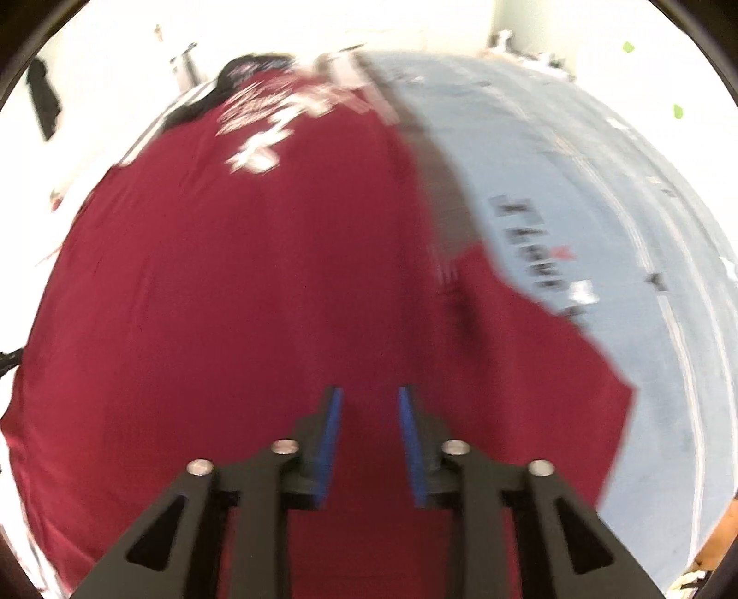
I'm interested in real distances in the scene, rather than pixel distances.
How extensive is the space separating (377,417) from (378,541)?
66mm

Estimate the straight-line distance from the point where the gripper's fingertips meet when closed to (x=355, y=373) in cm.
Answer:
2.1

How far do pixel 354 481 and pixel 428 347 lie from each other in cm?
8.0

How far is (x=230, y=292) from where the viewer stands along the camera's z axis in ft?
0.571

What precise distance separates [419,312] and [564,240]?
0.152 meters

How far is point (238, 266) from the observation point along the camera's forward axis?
18.4cm

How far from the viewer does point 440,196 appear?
0.690 ft

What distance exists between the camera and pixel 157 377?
148mm

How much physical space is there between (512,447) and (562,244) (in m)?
0.169

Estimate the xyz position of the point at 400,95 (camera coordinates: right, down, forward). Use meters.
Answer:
(0.049, -0.345, 0.334)

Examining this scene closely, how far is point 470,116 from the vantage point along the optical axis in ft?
0.959

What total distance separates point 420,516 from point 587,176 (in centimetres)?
39.4

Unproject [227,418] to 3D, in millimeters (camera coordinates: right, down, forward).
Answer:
(-78, 55, 137)

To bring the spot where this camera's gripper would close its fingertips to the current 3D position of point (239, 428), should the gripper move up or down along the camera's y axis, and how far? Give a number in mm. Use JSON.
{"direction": "down", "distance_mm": 23}

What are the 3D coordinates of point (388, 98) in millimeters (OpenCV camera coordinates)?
(30, -328, 326)

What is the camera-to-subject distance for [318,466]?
7.1 centimetres

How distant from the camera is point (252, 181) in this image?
0.760 ft

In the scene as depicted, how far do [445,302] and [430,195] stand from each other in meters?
0.102

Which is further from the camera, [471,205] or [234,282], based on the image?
[471,205]

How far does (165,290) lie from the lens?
18.1cm

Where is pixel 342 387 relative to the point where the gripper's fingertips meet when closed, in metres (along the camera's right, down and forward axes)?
(-0.014, -0.001, 0.015)

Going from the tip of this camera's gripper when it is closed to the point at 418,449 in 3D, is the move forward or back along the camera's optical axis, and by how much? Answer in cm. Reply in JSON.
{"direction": "back", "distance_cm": 5.2}

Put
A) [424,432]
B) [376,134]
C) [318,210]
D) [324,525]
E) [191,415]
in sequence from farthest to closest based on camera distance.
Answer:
[376,134] → [318,210] → [191,415] → [324,525] → [424,432]

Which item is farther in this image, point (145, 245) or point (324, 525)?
point (145, 245)

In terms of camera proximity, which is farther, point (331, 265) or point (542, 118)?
point (542, 118)

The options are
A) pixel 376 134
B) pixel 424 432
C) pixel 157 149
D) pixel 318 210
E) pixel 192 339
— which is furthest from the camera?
pixel 157 149

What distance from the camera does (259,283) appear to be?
17.6cm
